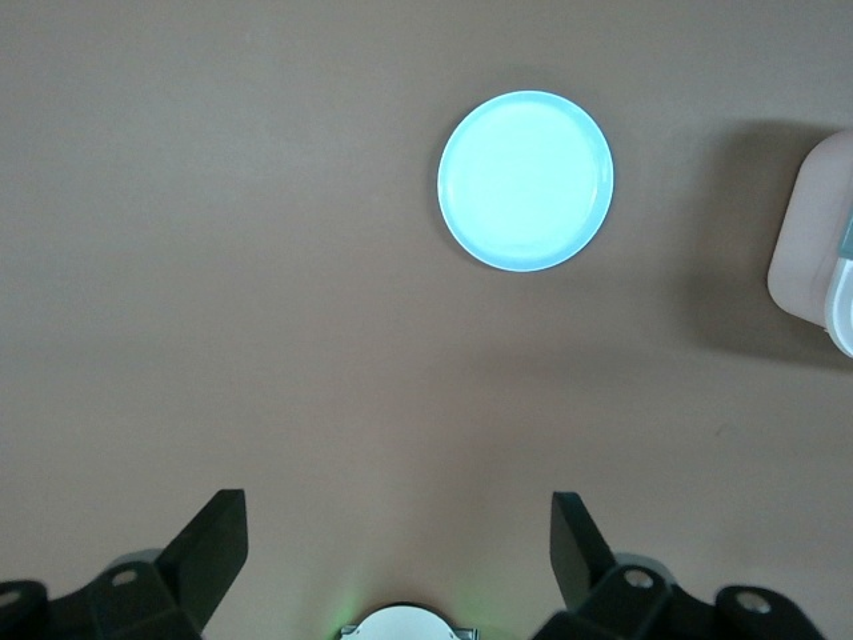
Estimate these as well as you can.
### Edge to edge, how wide is the light-blue plate (cm)? Tell me briefly.
Best guess: 18.4 centimetres.

### How far into the scene is the light-blue plate, counting from the camera (cm)? Tell me briefly.
55.5 centimetres or so.

